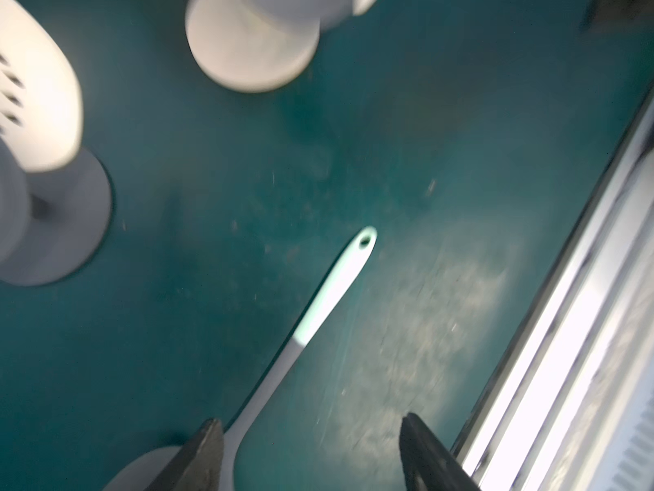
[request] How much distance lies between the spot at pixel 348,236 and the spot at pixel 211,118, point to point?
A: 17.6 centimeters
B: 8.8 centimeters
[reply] A
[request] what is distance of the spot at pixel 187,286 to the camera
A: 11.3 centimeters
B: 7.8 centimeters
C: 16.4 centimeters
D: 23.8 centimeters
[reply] D
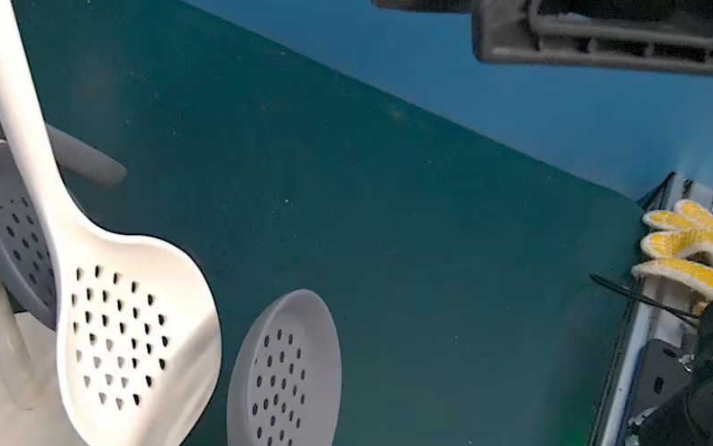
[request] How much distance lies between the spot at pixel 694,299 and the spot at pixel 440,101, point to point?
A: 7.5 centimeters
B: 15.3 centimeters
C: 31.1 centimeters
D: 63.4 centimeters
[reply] C
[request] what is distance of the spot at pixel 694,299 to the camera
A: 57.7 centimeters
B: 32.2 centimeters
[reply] A
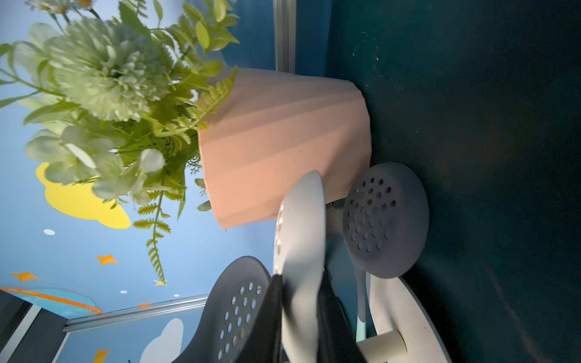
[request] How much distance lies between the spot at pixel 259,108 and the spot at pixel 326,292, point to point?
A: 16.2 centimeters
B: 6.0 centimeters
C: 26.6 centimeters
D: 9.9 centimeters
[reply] A
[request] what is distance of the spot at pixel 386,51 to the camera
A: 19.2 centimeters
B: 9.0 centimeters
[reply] A
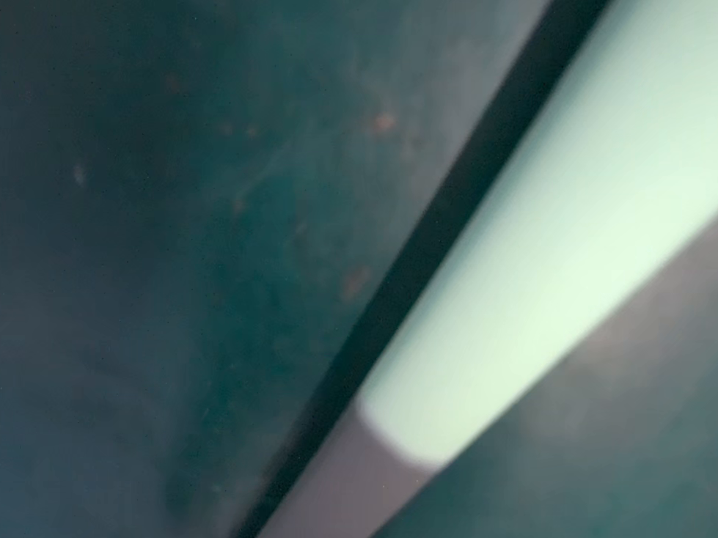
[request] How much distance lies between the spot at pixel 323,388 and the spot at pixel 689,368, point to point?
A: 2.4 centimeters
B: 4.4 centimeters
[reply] B
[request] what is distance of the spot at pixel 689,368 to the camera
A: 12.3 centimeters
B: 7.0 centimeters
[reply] B
